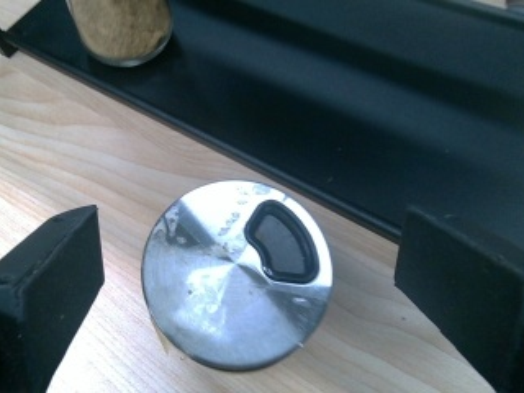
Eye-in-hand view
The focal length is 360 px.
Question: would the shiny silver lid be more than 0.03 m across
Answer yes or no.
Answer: Yes.

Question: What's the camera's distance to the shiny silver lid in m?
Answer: The depth is 0.104 m.

